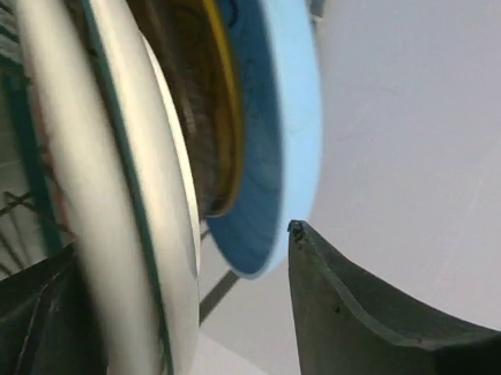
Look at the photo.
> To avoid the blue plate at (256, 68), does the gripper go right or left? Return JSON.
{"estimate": "left"}
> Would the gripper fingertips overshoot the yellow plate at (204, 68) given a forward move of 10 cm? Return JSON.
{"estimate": true}
